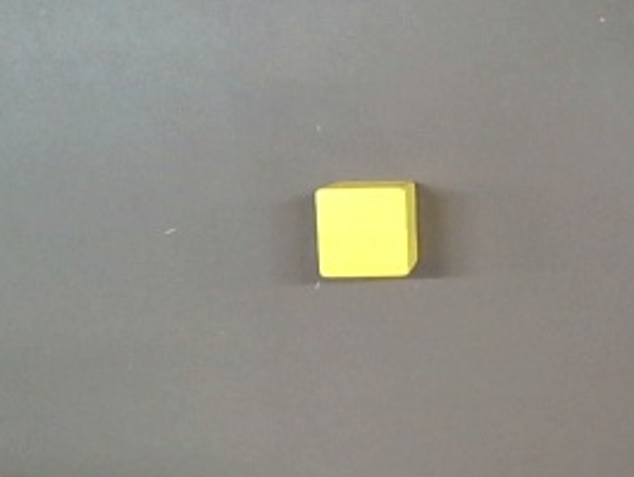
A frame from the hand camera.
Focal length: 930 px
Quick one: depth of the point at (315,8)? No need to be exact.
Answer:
The distance from the camera to the point at (315,8) is 546 millimeters.
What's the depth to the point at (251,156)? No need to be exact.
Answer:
The point at (251,156) sits 567 millimeters from the camera.
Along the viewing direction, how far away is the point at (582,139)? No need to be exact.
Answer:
Relative to the camera, the point at (582,139) sits at a depth of 523 millimeters.
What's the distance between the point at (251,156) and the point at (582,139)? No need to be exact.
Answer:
The point at (251,156) and the point at (582,139) sit about 195 millimeters from each other.
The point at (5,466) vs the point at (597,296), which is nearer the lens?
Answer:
In the depth comparison of the point at (5,466) and the point at (597,296), the closer one is the point at (597,296).
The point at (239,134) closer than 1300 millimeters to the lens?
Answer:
Yes.
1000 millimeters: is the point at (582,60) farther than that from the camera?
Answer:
No.
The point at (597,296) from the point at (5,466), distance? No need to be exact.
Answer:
Between the point at (597,296) and the point at (5,466), the distance is 400 millimeters.
